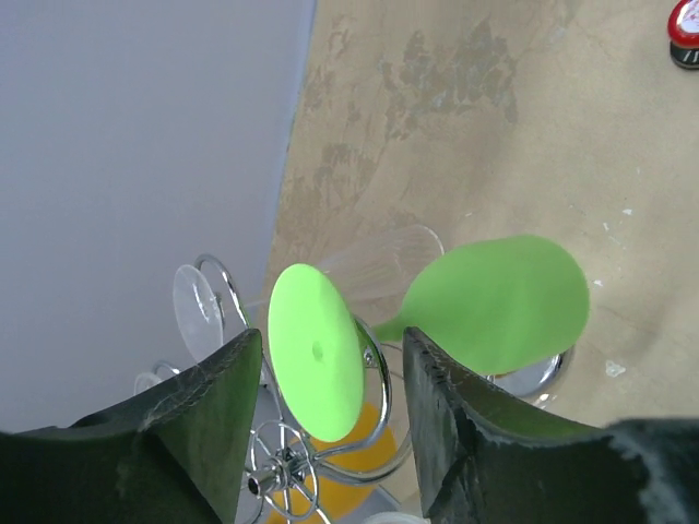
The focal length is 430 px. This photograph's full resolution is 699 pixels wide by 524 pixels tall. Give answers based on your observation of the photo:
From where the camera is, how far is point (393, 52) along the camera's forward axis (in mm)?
528

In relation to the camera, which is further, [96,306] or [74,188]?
[96,306]

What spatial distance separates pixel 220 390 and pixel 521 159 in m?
0.425

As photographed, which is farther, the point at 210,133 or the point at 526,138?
the point at 210,133

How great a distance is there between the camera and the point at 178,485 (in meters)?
0.076

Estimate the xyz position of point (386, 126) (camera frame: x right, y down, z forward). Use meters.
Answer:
(0.040, -0.181, 0.549)

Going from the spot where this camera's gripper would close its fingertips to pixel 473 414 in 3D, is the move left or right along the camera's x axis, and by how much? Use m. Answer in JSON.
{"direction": "right", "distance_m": 0.029}

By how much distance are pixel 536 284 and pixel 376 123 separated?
391 millimetres

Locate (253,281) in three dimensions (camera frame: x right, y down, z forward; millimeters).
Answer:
(-182, 28, 764)

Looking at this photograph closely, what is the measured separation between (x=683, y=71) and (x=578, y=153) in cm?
9.7

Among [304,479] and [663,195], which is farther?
[663,195]

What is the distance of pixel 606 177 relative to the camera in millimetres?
395

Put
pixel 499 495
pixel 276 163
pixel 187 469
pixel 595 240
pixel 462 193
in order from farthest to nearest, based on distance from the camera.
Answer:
pixel 276 163 > pixel 462 193 > pixel 595 240 > pixel 187 469 > pixel 499 495

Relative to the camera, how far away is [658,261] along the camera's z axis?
37.7 centimetres

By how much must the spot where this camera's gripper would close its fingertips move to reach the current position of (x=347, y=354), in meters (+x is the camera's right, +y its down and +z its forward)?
(0.005, 0.010, 0.018)

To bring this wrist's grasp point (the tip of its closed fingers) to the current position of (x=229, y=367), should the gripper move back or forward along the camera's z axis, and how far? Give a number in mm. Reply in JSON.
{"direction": "back", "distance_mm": 40}

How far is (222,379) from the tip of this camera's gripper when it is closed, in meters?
0.052

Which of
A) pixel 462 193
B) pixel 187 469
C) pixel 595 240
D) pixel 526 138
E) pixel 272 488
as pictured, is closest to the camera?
pixel 187 469

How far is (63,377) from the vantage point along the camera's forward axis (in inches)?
23.07

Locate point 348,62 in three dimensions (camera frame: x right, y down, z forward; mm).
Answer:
(-8, -276, 575)

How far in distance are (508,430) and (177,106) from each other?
595mm

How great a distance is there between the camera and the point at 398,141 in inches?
21.27

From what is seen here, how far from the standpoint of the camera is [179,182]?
593 millimetres

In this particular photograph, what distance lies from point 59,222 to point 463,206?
48.3 cm

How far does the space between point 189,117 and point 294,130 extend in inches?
6.30

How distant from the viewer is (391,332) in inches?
7.77

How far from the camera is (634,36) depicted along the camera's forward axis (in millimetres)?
369
